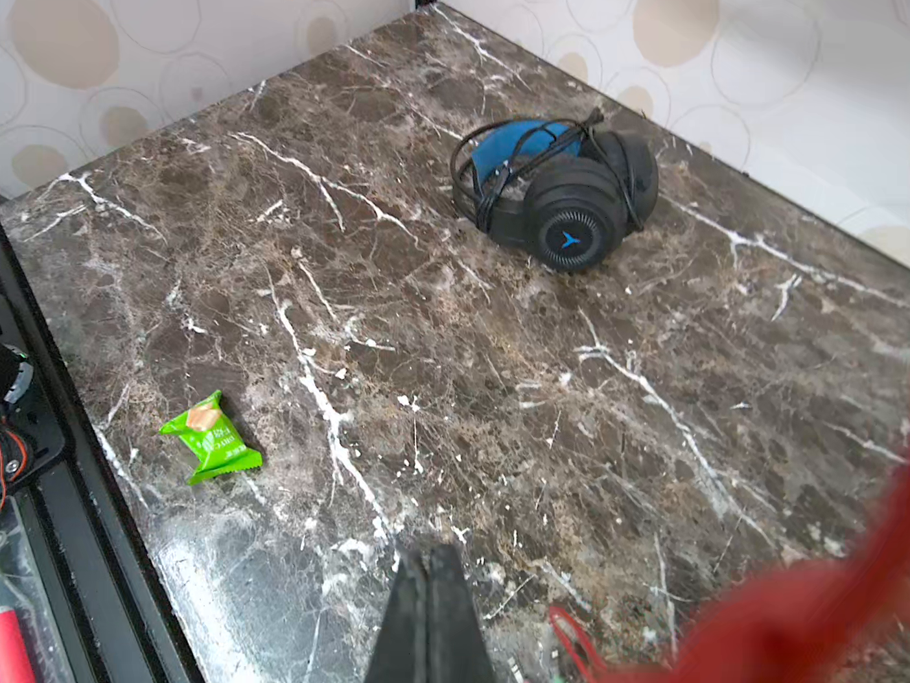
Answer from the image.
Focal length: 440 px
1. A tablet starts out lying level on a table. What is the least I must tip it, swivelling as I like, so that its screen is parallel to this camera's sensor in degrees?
30°
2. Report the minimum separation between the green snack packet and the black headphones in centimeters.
27.8 cm
